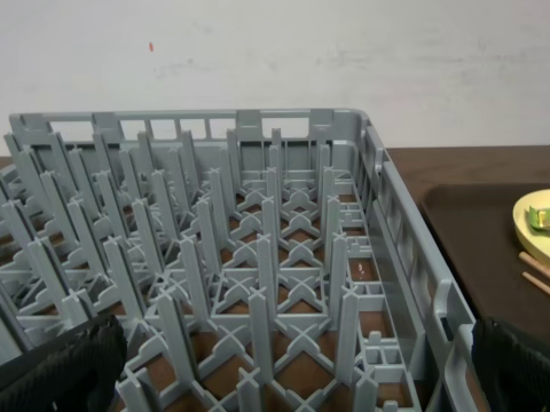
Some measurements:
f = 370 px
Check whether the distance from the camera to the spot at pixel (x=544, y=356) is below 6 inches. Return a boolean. true
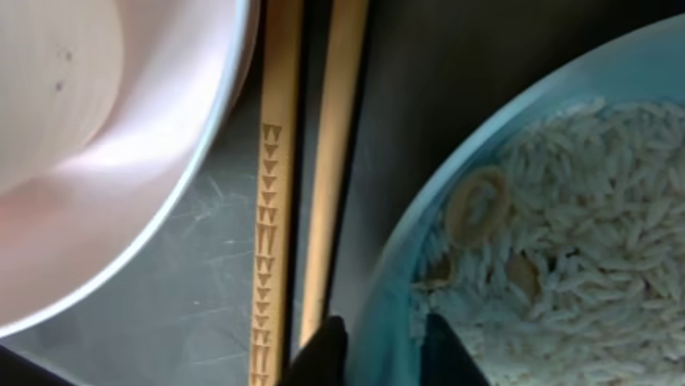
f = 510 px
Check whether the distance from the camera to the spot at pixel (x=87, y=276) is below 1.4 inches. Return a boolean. false
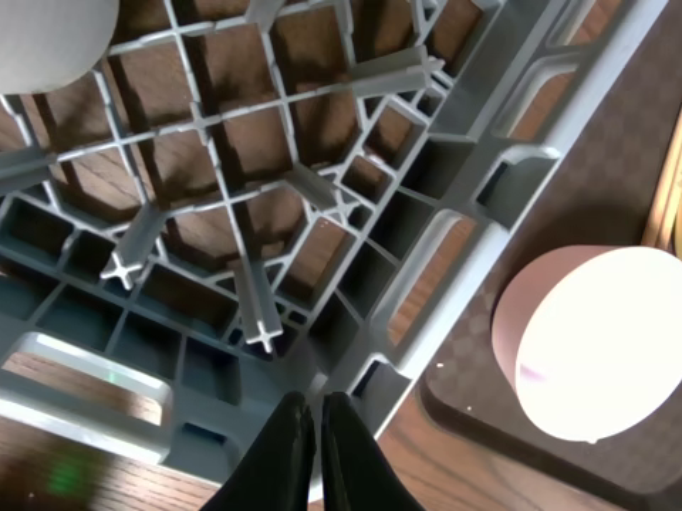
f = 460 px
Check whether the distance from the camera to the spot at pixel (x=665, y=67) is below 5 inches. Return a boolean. false
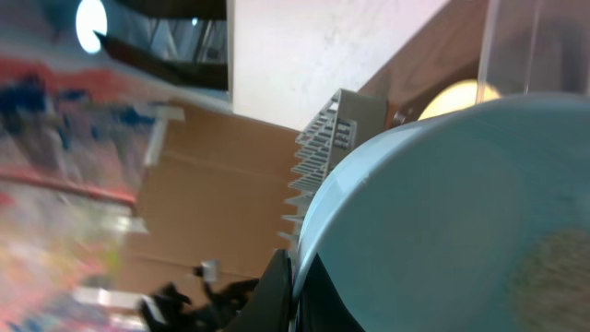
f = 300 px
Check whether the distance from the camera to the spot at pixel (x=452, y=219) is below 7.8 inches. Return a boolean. true
